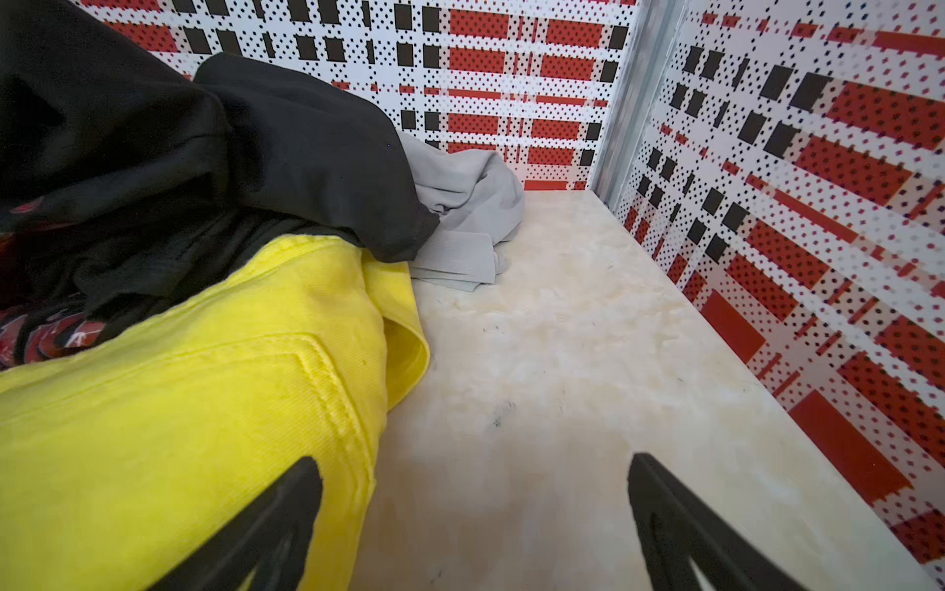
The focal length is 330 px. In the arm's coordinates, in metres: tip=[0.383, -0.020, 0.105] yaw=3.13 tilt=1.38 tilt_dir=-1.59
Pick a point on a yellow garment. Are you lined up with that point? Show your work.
Yellow garment: at (178, 409)
Going straight down, the gripper lands at: (459, 577)
Error right in the picture ≈ -0.096 m
Error up in the picture ≈ 0.019 m
Picture right, in the arm's axes = (cos(yaw), sin(yaw)) = (cos(3.13), sin(3.13)) = (-1.000, 0.012)
Picture up, in the arm's axes = (-sin(yaw), cos(yaw)) = (-0.012, -1.000)
Move = error right * picture right + error up * picture up = -0.096 * (-1.000, 0.012) + 0.019 * (-0.012, -1.000) = (0.096, -0.020) m
Goal = tip + move = (0.383, -0.020) + (0.096, -0.020) = (0.479, -0.040) m
Distance to move = sqrt(0.096^2 + (-0.020)^2) = 0.098 m
Lined up (within 0.02 m)? 0.098 >= 0.02, so no
